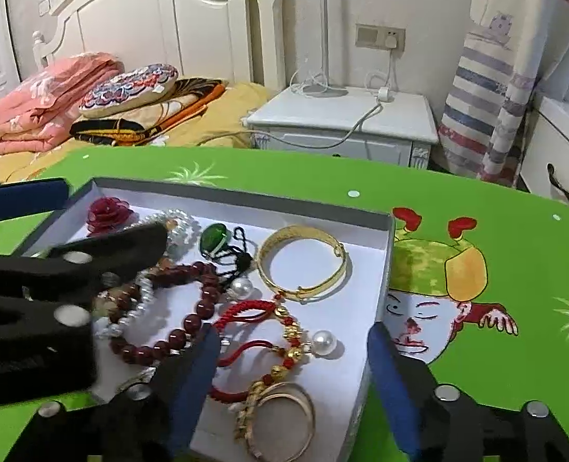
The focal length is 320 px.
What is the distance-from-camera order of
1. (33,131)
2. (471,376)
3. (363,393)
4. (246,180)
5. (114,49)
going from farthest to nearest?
(114,49)
(33,131)
(246,180)
(471,376)
(363,393)

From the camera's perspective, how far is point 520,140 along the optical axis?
53.8 centimetres

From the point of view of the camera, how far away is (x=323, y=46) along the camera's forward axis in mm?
994

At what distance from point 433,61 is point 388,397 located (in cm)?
116.8

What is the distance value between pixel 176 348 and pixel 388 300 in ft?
0.421

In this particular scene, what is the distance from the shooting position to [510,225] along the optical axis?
23.5 centimetres

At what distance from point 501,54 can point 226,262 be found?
2.684ft

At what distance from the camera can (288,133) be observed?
855 mm

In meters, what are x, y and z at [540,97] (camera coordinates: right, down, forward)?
(0.512, -0.283, 0.450)

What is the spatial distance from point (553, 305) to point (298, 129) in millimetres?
763

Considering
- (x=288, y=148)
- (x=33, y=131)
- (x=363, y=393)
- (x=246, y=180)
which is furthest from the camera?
(x=33, y=131)

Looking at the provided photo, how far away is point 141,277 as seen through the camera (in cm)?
19.6

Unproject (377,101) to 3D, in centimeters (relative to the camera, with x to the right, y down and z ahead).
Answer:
(28.8, -41.0, 91.9)

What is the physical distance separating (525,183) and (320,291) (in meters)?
0.634

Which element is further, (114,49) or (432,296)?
(114,49)

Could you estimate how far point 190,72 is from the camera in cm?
119.7

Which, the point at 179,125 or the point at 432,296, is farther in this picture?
the point at 179,125

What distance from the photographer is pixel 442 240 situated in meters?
0.226

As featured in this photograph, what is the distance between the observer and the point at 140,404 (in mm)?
64

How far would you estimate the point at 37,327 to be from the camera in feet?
0.180

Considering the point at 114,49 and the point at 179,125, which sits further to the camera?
the point at 114,49

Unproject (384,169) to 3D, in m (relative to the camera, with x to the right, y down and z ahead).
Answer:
(0.101, -0.063, 0.311)

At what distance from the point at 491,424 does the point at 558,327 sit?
6.57 inches
